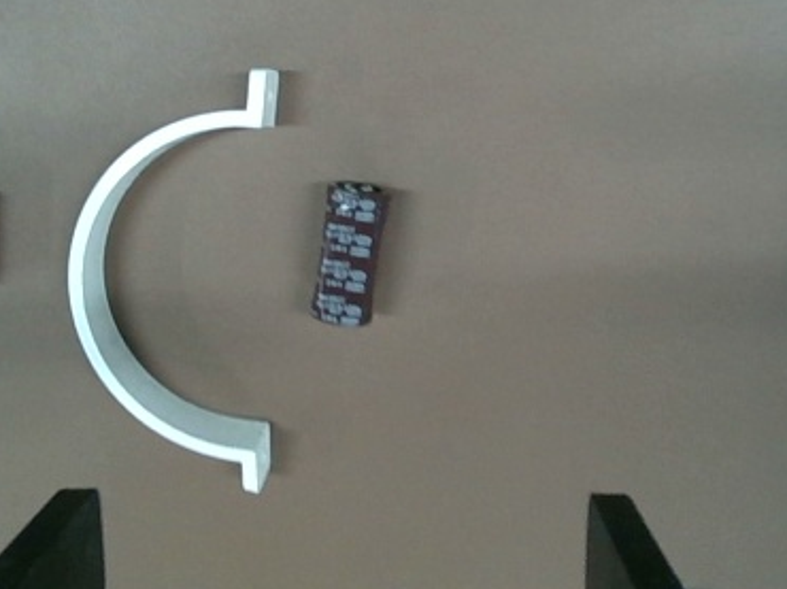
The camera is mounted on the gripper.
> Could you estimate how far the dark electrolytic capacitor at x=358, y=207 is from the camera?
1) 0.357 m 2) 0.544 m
1
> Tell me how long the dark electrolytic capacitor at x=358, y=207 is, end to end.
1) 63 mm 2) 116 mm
1
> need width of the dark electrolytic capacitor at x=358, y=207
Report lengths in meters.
0.024 m.
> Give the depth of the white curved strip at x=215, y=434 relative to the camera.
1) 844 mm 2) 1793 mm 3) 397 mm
3
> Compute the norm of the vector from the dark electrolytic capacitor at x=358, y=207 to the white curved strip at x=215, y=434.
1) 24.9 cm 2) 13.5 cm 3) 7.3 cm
2
